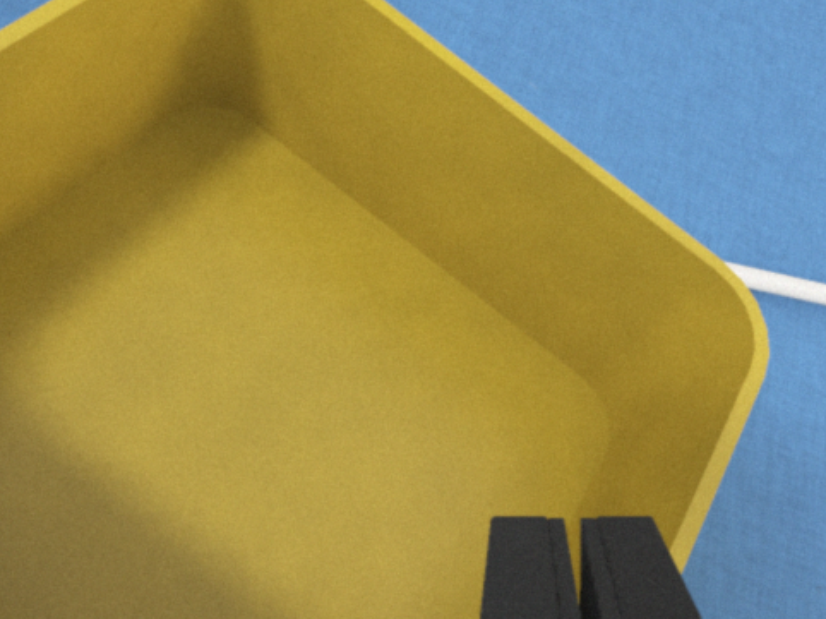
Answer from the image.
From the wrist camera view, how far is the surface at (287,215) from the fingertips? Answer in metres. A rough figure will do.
Roughly 0.14 metres
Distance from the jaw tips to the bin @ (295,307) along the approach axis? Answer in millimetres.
Roughly 102 millimetres
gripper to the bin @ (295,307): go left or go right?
Left
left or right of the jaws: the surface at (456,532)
Left
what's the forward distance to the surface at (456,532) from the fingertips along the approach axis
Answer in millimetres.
Roughly 83 millimetres
